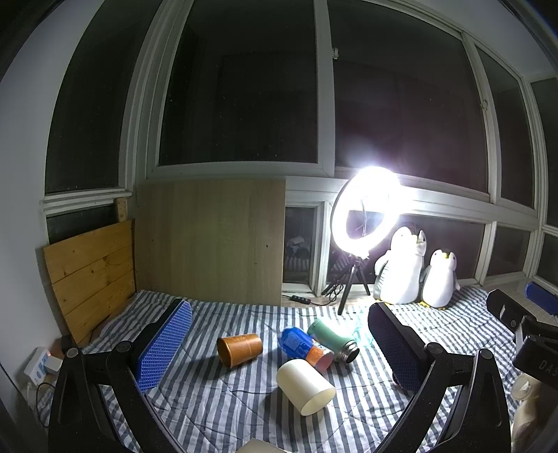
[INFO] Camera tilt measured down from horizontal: 11°
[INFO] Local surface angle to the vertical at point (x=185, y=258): 13°
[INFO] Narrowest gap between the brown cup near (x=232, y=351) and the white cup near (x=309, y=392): 89 mm
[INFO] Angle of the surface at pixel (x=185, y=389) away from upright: 90°
